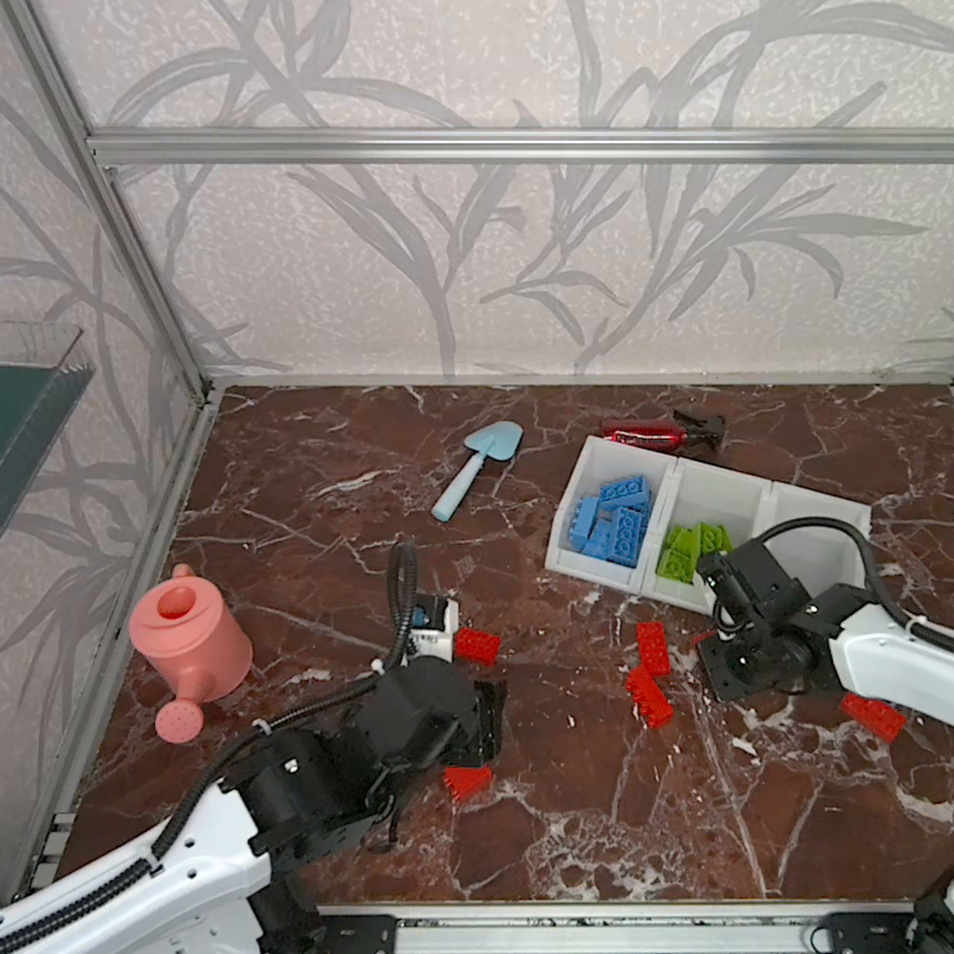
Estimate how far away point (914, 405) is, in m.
1.21
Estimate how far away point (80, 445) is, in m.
0.99
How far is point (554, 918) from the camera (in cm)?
78.2
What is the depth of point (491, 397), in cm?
121.9
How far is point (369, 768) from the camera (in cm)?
56.9
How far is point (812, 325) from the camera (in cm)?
120.5
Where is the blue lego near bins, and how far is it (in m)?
(622, 519), 1.016 m
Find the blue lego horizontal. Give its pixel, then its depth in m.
(635, 490), 1.044 m
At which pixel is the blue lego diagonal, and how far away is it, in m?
(585, 507), 1.045 m
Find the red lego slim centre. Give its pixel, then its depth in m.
(647, 693), 0.894 m
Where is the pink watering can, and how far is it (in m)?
(185, 622), 0.850 m
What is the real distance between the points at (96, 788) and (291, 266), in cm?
67.5
